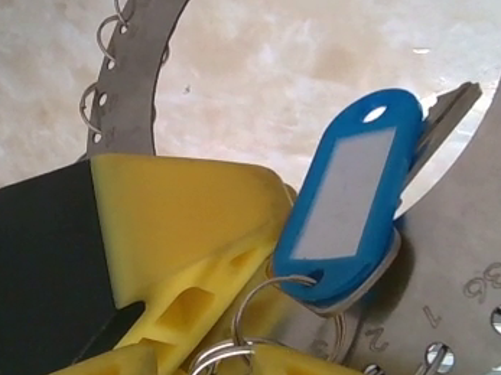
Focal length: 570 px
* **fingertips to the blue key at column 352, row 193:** 1.5in
